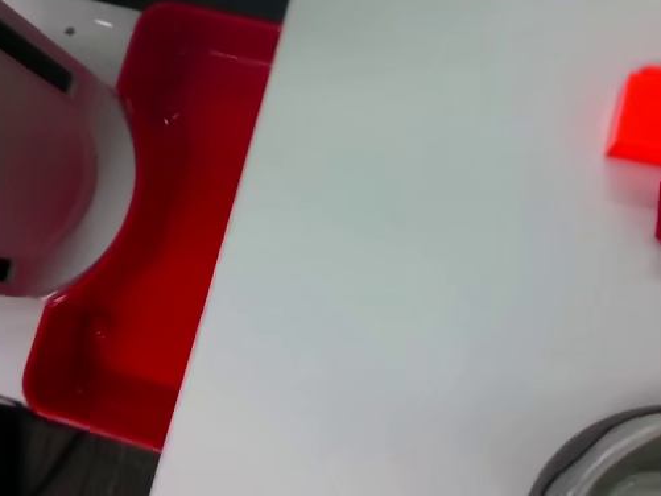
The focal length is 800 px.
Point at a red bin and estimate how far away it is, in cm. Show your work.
Pixel: (164, 285)
Opposite edges: (87, 428), (210, 10)
Span in pixels = √((210 − 87)² + (428 − 10)²) = 436 px
Physical span ≈ 35.9 cm
Distance = focal length × physical span ÷ span in pixels = 800 × 35.9 ÷ 436 = 65.9 cm
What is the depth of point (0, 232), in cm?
54.5
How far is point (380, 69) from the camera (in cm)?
23.3
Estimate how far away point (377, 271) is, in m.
0.22
